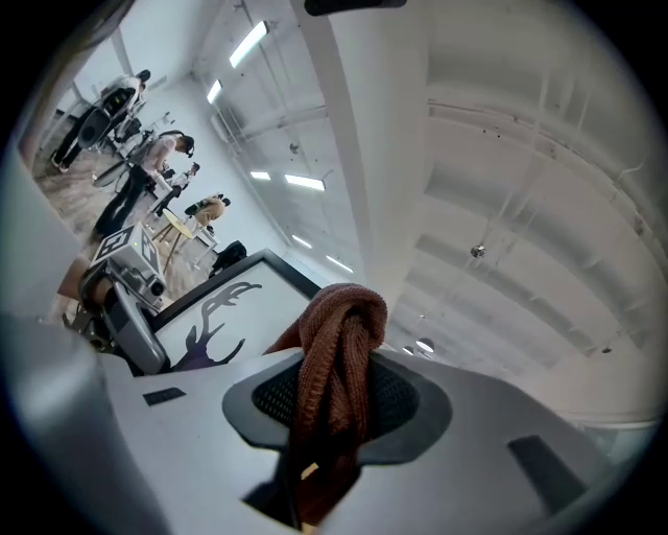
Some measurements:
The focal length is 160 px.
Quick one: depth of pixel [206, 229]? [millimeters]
The distance from the camera to pixel [206, 229] is 3223 mm.
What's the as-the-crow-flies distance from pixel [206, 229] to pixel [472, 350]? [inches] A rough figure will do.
Measured in 3D, the distance from pixel [206, 229] to pixel [472, 350] is 352 in.
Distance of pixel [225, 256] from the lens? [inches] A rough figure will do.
The depth of pixel [225, 256] is 91 in.
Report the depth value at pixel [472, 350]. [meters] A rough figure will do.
Along the camera's viewing axis, pixel [472, 350] is 4.21 m out.
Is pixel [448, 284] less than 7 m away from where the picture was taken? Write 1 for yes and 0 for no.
1
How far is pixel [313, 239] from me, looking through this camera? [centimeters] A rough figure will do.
The estimated depth of pixel [313, 239] from the camera is 689 cm.
